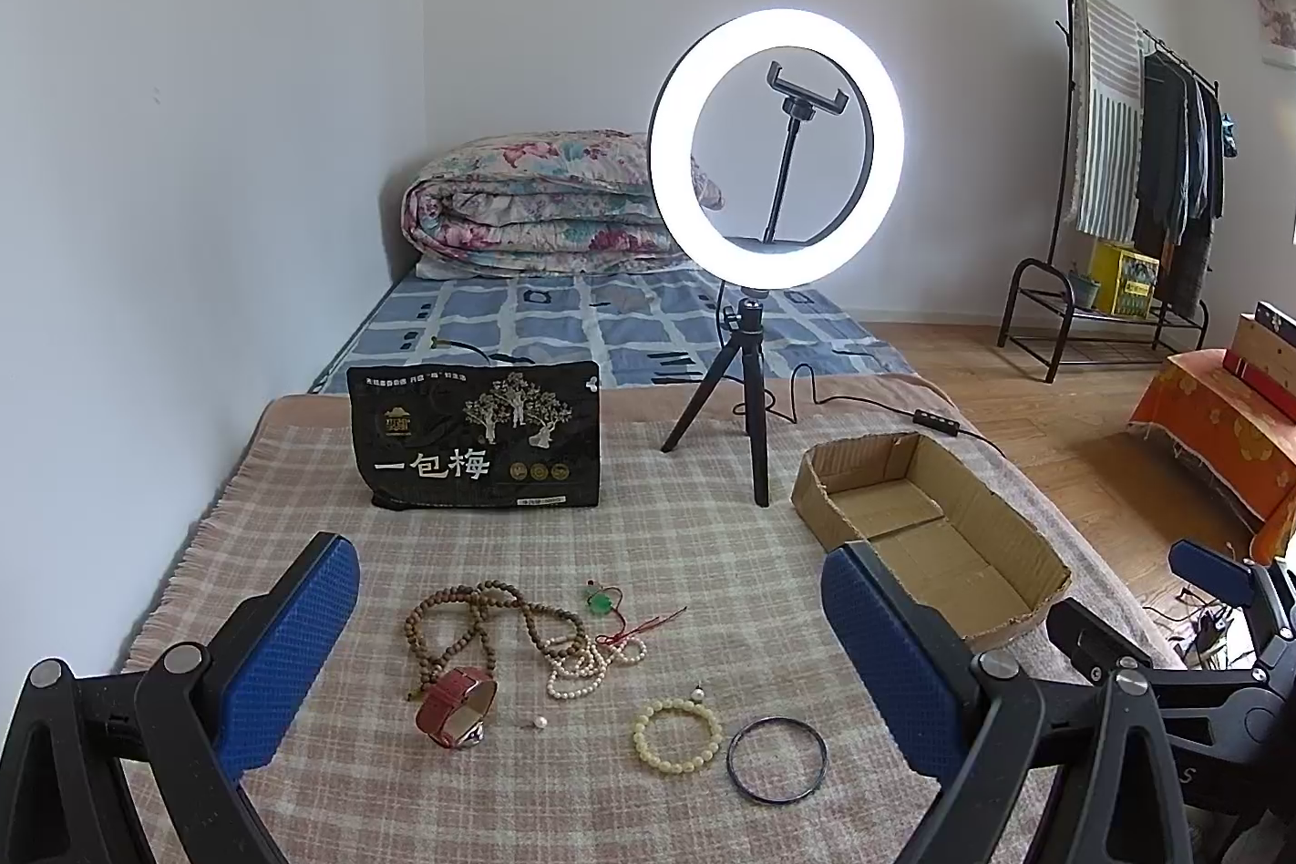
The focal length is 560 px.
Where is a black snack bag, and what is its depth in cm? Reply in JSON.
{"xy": [476, 437], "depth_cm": 51.9}
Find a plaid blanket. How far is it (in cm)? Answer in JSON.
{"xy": [492, 838], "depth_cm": 25.2}
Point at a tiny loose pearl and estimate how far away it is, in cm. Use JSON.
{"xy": [540, 721], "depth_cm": 32.8}
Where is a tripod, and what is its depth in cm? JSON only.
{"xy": [753, 357], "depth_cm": 54.0}
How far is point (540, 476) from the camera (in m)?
0.52
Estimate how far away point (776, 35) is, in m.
0.36
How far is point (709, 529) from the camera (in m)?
0.51
